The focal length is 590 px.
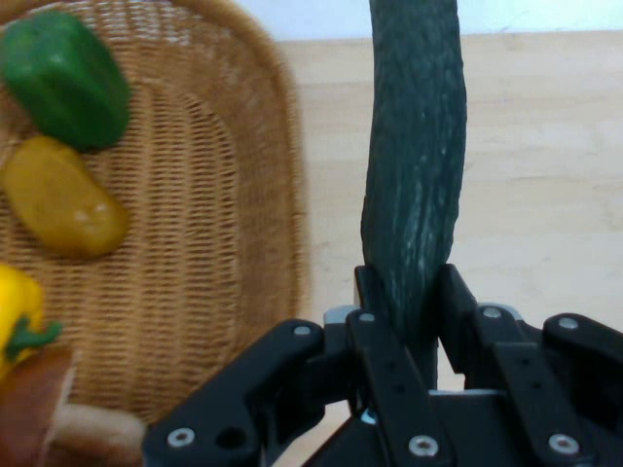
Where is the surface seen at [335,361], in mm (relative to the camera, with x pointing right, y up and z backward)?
(6, -31, -143)

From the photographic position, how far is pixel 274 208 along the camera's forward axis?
393mm

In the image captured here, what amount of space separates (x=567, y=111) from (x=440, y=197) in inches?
13.59

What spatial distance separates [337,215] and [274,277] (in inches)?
2.95

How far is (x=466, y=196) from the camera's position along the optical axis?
1.446 ft

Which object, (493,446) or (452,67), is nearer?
(493,446)

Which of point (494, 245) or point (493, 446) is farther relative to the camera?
point (494, 245)

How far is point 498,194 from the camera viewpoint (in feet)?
1.453

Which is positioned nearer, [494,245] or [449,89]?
[449,89]

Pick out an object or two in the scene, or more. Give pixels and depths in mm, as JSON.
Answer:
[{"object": "wooden board", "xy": [545, 146], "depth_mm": 461}, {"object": "mushroom-like stem", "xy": [49, 418], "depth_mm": 295}, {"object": "cucumber", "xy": [414, 165], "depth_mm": 183}]

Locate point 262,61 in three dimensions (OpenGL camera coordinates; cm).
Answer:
(-3.5, 11.9, -40.9)

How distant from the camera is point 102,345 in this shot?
376 millimetres

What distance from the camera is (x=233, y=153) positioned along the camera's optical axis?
0.436 metres

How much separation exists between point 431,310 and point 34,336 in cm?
24.9

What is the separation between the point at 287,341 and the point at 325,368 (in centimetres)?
1.2

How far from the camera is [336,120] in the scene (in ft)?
1.518

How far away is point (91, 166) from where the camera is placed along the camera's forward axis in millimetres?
427

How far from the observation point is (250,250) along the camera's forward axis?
1.317 ft
